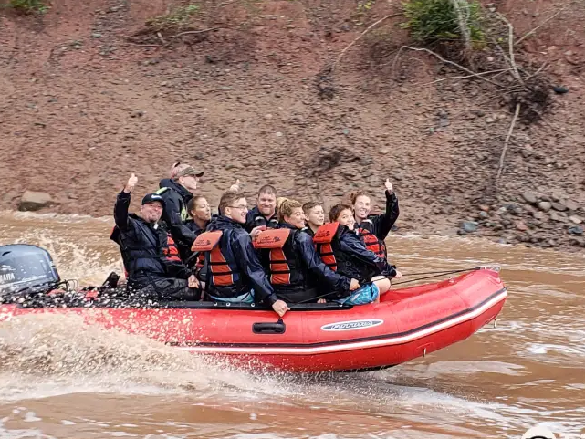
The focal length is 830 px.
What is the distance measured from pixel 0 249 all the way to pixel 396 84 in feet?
32.7

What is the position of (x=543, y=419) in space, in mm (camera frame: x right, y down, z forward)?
(1618, 1289, 5318)

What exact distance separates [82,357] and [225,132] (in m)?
9.19

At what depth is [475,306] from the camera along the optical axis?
621 centimetres

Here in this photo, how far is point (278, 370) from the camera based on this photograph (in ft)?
19.7

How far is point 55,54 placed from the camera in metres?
16.6

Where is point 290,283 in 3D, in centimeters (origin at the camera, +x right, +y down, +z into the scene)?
(-1, 48, 622)

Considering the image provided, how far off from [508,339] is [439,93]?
8369 mm

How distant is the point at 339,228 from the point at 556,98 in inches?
368

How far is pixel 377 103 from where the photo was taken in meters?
15.0

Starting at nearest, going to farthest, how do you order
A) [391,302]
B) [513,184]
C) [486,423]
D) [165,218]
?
[486,423], [391,302], [165,218], [513,184]

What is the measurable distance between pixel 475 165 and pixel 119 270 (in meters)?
6.61

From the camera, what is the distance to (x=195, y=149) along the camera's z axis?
14.6 metres

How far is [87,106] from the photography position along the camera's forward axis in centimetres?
1551

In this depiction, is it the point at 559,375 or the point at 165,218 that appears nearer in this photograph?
the point at 559,375

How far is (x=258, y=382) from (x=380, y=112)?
9635mm

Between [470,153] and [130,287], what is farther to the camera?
[470,153]

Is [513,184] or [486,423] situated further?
[513,184]

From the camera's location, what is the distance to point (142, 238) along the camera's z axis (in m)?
6.52

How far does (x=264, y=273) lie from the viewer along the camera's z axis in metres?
6.09

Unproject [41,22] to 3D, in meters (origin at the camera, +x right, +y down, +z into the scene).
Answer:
(-5.16, -4.06, 17.17)

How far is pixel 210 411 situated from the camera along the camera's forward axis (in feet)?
17.0

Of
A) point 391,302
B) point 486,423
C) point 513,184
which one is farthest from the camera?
point 513,184
